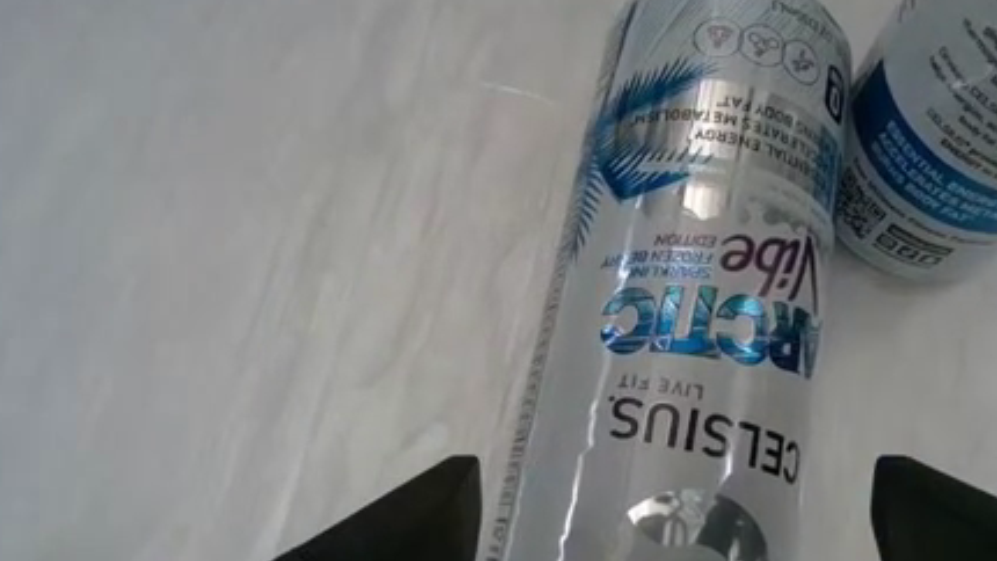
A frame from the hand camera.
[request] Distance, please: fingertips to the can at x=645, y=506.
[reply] about 1.2 centimetres
